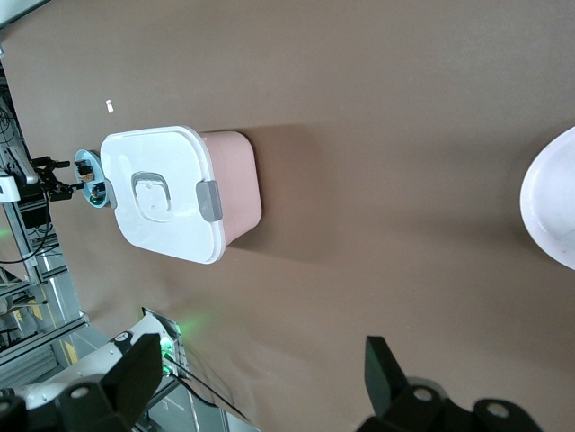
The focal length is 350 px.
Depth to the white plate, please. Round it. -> Roughly 41 centimetres from the viewpoint.
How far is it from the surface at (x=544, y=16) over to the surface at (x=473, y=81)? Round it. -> ~9 centimetres
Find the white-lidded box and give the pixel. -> (x=166, y=193)
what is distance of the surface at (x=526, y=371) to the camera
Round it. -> Maybe 49 centimetres.
